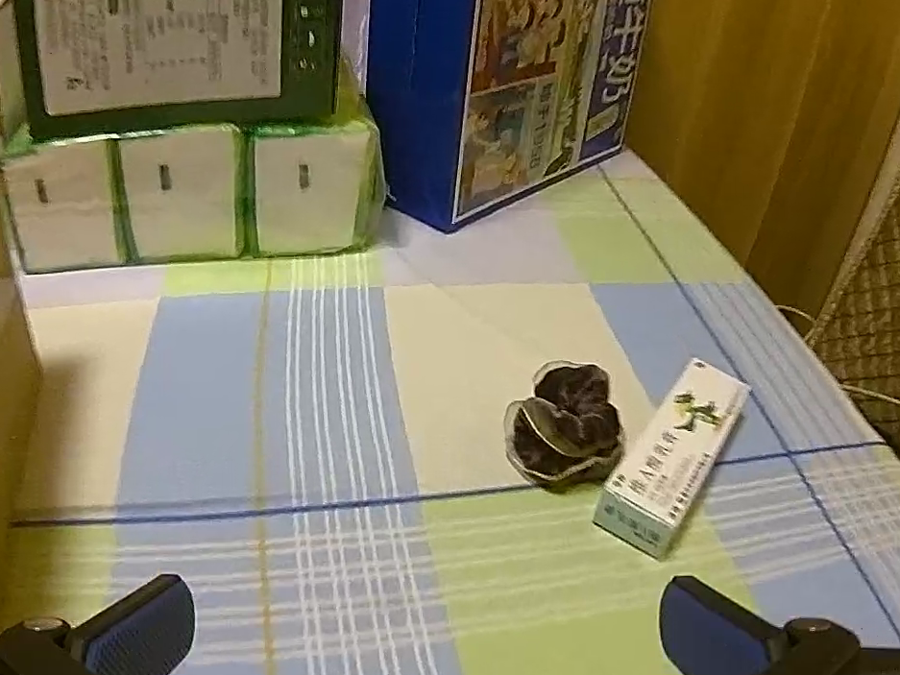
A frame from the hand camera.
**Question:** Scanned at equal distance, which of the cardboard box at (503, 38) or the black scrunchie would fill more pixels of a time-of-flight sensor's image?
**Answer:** The cardboard box

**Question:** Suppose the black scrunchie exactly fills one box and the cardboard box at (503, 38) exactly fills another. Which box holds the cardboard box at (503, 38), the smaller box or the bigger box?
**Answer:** The bigger box

